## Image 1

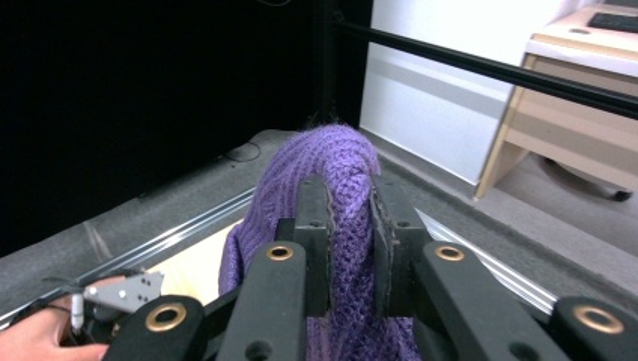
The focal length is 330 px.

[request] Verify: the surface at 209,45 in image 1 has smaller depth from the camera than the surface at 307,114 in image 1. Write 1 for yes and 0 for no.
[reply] 1
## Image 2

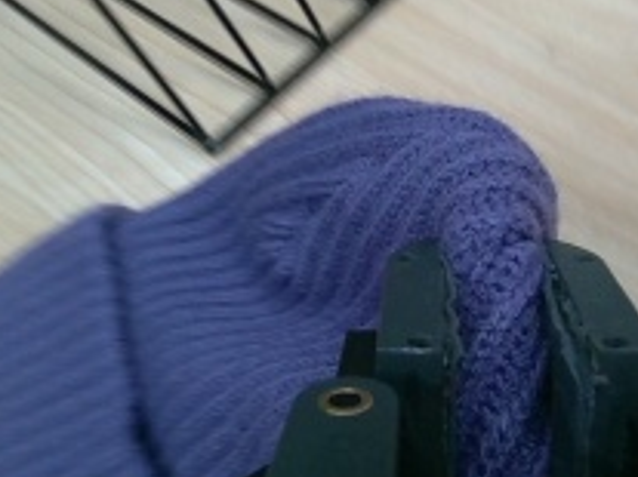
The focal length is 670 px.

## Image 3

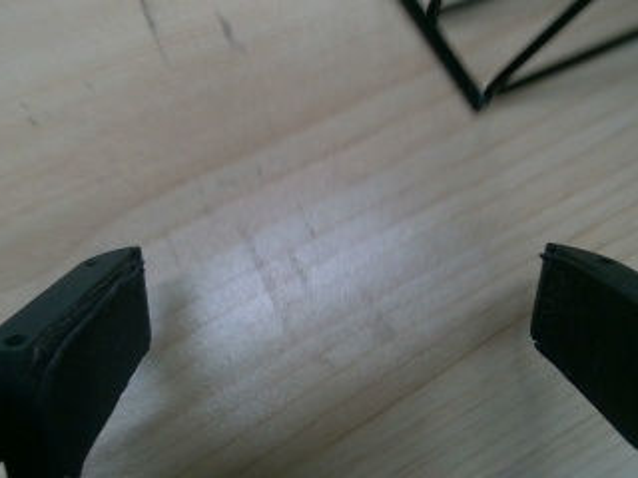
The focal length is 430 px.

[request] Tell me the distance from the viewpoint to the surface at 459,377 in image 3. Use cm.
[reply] Somewhere near 11 cm.
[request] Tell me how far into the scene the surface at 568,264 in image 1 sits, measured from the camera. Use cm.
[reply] Around 124 cm.
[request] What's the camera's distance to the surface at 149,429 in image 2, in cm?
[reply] Its depth is about 19 cm.
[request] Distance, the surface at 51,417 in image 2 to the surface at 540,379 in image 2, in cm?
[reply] About 16 cm.
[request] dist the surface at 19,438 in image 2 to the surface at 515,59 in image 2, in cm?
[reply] Close to 21 cm.
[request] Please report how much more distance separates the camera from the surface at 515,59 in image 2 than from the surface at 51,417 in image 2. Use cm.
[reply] 5 cm.
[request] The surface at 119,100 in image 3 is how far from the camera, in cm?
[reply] Around 13 cm.
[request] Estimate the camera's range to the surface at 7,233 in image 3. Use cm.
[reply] It's roughly 11 cm from the lens.
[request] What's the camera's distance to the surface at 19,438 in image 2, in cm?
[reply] I'd say 21 cm.
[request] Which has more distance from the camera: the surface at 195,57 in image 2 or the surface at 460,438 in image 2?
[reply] The surface at 195,57 in image 2 is deeper.
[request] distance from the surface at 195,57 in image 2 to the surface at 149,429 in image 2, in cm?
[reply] Roughly 16 cm in a straight line.
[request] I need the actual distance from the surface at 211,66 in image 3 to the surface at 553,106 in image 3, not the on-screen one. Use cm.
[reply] That's roughly 10 cm.
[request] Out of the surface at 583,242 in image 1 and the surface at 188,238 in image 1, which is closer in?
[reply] I'd say the surface at 188,238 in image 1.
